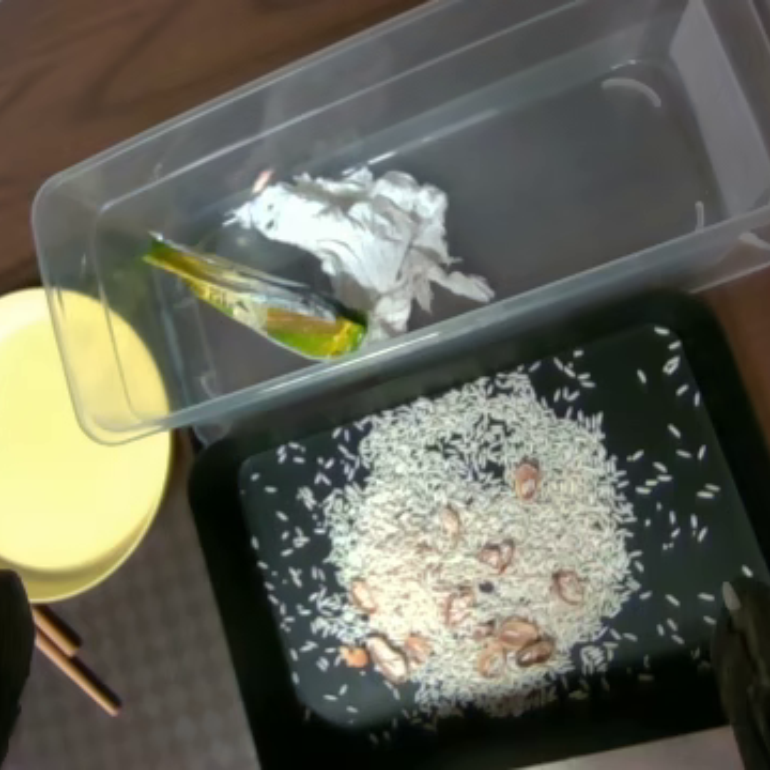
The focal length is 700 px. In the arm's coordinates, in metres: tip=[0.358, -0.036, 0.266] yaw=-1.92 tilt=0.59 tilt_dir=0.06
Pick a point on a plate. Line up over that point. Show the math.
Plate: at (39, 499)
Going straight down, the gripper lands at: (505, 506)
Gap right in the image ≈ -0.282 m
Gap up in the image ≈ -0.003 m
Image right, in the arm's axes = (cos(yaw), sin(yaw)) = (cos(-1.92), sin(-1.92)) = (-0.342, -0.940)
Image up, in the arm's axes = (-sin(yaw), cos(yaw)) = (0.940, -0.342)
Move = gap right * image right + gap up * image up = -0.282 * (-0.342, -0.940) + (-0.003) * (0.940, -0.342) = (0.094, 0.266) m
Goal = tip + move = (0.358, -0.036) + (0.094, 0.266) = (0.452, 0.230) m
Length of the move = sqrt(0.094^2 + 0.266^2) = 0.282 m
Lined up to begin with (within 0.02 m)? 0.282 >= 0.02, so no
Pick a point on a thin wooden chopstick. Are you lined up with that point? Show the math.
Thin wooden chopstick: at (54, 651)
Going straight down, the gripper lands at: (505, 506)
Gap right in the image ≈ -0.267 m
Gap up in the image ≈ -0.093 m
Image right, in the arm's axes = (cos(yaw), sin(yaw)) = (cos(-1.92), sin(-1.92)) = (-0.342, -0.940)
Image up, in the arm's axes = (-sin(yaw), cos(yaw)) = (0.940, -0.342)
Move = gap right * image right + gap up * image up = -0.267 * (-0.342, -0.940) + (-0.093) * (0.940, -0.342) = (0.004, 0.283) m
Goal = tip + move = (0.358, -0.036) + (0.004, 0.283) = (0.362, 0.247) m
Length of the move = sqrt(0.004^2 + 0.283^2) = 0.283 m
Lined up (within 0.02 m)? 0.283 >= 0.02, so no
